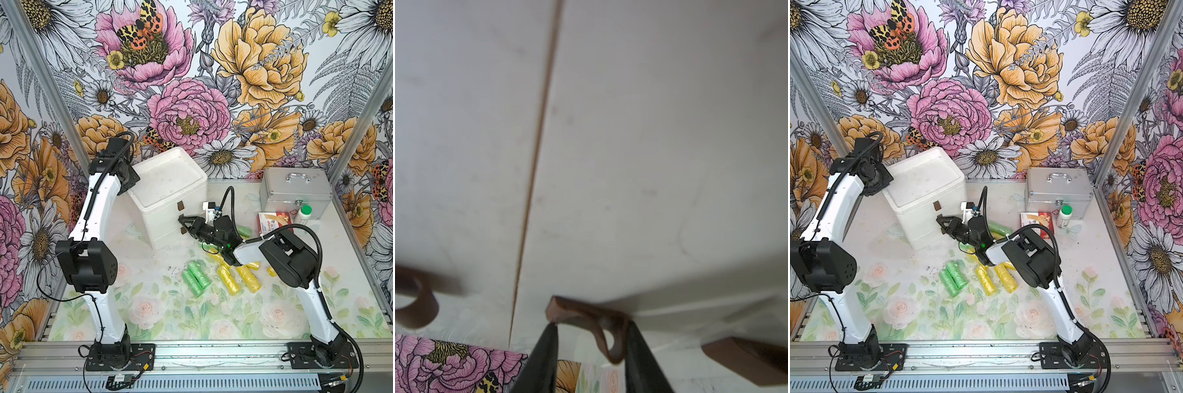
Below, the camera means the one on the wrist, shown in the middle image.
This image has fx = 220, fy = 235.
In this image, the depth of point 461,248 is roughly 63 millimetres.
Comparing point 622,105 with point 601,265, the nearer to the camera is point 622,105.
From the lens, point 469,252 is about 66 millimetres away.
The distance between the lens and point 395,237 is 63 millimetres.
